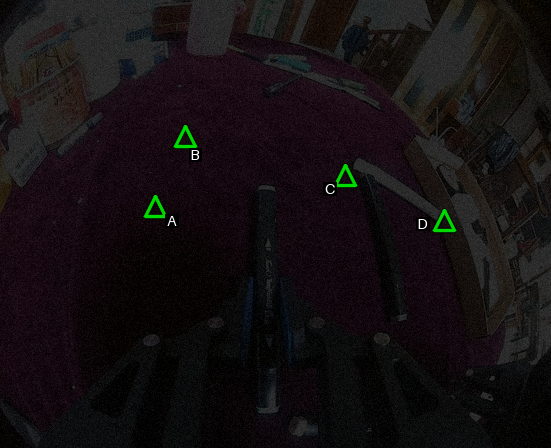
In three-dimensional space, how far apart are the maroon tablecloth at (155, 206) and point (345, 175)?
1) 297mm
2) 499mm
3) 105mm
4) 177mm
4
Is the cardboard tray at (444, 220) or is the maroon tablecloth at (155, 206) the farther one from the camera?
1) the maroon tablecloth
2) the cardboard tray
2
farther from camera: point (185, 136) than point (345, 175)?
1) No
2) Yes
1
